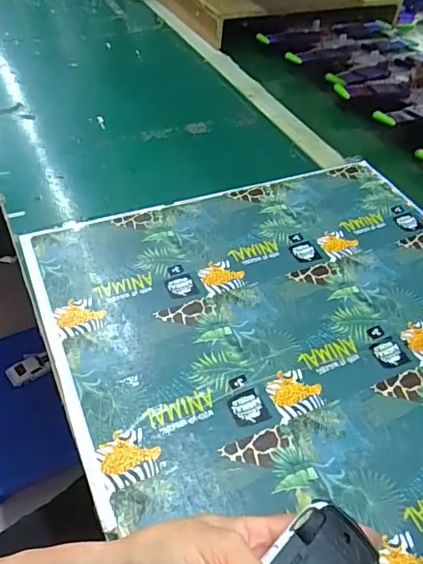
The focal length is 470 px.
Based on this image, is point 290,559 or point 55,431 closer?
point 290,559

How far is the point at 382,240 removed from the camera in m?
0.535

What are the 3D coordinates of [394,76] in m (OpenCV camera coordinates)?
(0.291, -0.326, 0.762)

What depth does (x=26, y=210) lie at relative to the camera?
1.754 feet

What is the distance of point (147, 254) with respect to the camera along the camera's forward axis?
19.33 inches

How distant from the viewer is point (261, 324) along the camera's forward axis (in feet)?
1.453

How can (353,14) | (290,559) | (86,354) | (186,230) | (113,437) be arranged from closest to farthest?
(290,559), (113,437), (86,354), (186,230), (353,14)

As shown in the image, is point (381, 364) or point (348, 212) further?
point (348, 212)

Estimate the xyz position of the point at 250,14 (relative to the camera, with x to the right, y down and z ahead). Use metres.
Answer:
(0.067, -0.458, 0.815)

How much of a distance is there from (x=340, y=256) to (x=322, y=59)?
1.502 feet

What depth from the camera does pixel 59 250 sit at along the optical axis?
48.8 centimetres

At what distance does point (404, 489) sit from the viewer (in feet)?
1.148

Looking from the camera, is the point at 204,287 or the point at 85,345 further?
the point at 204,287

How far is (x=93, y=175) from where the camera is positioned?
59.4 centimetres

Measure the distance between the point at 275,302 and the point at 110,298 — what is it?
0.159 metres

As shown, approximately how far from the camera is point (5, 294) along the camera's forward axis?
130.1 cm

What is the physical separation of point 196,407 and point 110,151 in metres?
0.375

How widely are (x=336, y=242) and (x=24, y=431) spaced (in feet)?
3.096

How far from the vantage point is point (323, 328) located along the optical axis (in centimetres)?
44.4

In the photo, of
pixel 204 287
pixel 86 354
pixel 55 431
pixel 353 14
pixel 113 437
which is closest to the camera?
pixel 113 437

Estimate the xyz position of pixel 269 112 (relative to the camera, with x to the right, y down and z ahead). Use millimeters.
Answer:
(86, -251, 705)

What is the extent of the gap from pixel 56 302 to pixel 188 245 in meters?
0.150

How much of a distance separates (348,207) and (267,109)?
0.232 metres
